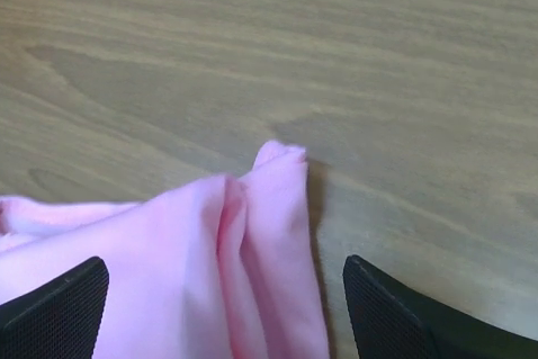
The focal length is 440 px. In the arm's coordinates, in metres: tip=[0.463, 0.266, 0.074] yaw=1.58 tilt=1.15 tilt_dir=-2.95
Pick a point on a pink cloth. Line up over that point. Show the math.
Pink cloth: at (200, 355)
Spot straight below the gripper: (264, 276)
Error right in the picture ≈ -0.029 m
Error up in the picture ≈ -0.032 m
Picture right, in the arm's axes = (cos(yaw), sin(yaw)) = (cos(1.58), sin(1.58)) = (-0.009, 1.000)
Picture up, in the arm's axes = (-sin(yaw), cos(yaw)) = (-1.000, -0.009)
Move = error right * picture right + error up * picture up = -0.029 * (-0.009, 1.000) + (-0.032) * (-1.000, -0.009) = (0.032, -0.029) m
New position = tip + move = (0.463, 0.266) + (0.032, -0.029) = (0.495, 0.237) m
Distance to move = sqrt(0.032^2 + (-0.029)^2) = 0.043 m
Lined up before moving (within 0.02 m)? 0.043 >= 0.02, so no
